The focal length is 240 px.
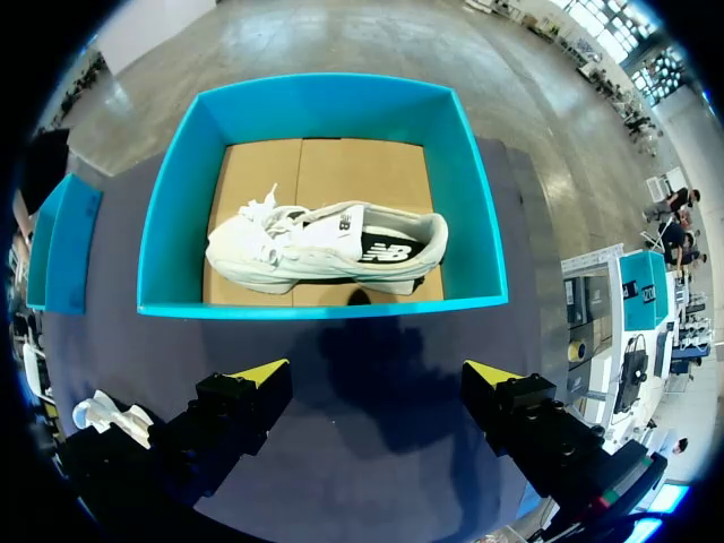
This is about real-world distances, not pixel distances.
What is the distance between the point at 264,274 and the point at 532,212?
1.633 feet

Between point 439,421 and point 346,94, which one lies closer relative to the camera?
point 346,94

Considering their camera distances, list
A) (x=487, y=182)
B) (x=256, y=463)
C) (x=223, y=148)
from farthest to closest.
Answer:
(x=223, y=148) → (x=256, y=463) → (x=487, y=182)

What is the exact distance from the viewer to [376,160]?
1.141ft

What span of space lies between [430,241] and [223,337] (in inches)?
11.74

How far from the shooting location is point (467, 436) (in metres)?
0.32

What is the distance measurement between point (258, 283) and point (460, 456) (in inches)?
16.39

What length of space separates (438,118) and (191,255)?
40.3 cm

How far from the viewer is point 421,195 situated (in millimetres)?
351

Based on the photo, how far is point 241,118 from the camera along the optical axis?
0.26m

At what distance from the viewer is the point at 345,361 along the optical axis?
304mm

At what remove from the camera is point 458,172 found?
26.7 cm

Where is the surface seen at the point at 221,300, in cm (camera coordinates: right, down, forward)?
(-21.9, 3.1, 28.1)

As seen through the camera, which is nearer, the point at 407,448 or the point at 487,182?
the point at 487,182

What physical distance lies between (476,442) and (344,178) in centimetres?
49.1

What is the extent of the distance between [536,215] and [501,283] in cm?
32.8

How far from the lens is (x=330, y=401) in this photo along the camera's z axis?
0.957 feet

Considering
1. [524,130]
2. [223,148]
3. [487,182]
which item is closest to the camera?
[487,182]

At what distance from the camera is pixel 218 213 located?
29.3 centimetres

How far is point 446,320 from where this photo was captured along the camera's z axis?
1.106 feet

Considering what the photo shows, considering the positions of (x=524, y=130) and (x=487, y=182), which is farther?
(x=524, y=130)

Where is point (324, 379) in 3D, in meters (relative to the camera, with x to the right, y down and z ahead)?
(-0.072, 0.137, 0.295)

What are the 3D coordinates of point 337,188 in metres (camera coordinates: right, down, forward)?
(-0.059, -0.132, 0.330)
